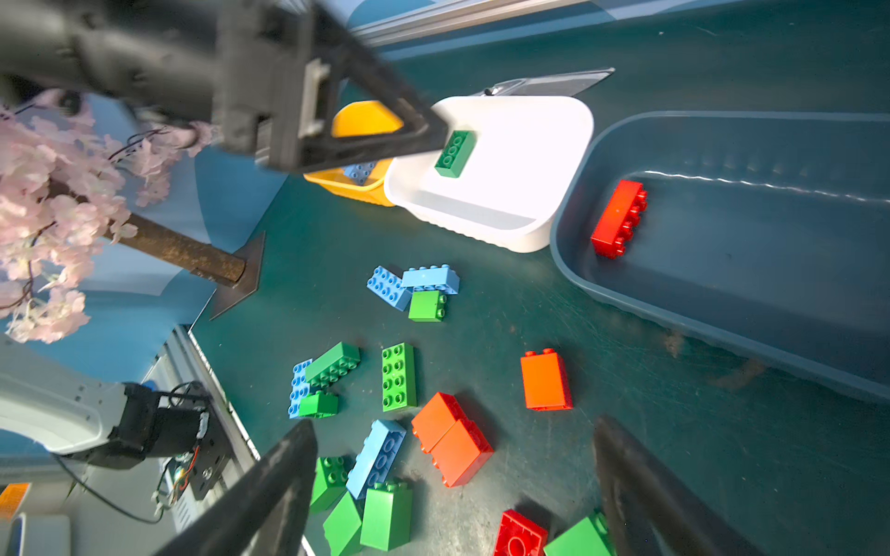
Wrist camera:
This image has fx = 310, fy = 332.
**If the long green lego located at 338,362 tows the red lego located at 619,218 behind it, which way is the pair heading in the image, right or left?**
left

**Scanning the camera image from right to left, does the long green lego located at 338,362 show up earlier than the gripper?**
no

